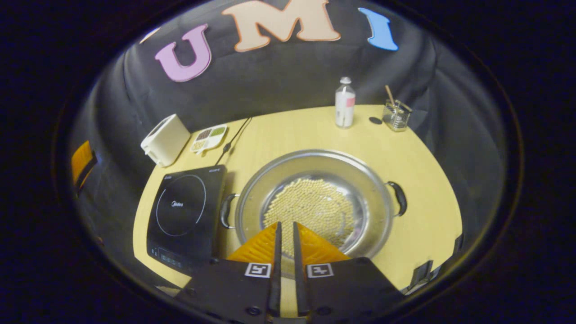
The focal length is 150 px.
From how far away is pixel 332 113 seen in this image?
21.39 inches

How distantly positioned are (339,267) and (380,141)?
46.3 centimetres

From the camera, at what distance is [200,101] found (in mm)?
471

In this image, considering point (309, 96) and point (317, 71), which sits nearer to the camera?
point (317, 71)

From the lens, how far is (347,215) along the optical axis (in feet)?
0.87

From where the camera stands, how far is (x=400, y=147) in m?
0.37

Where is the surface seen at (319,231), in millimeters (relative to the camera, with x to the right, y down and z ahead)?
(60, 149, 254)

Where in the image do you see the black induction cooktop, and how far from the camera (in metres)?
(186,211), 0.257 metres

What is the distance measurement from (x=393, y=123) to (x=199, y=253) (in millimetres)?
694

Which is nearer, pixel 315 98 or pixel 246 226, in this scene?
pixel 246 226

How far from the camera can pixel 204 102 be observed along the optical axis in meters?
0.48

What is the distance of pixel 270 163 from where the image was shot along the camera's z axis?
0.29 metres

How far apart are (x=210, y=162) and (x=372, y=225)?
498 millimetres

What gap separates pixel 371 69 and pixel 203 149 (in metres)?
0.76

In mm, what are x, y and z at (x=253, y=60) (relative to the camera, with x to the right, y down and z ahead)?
(-126, -423, 368)

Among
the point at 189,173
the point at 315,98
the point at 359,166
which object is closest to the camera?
the point at 359,166

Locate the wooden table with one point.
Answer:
[423, 148]

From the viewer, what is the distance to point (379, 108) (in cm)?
53.1

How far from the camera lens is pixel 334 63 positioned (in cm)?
38.7
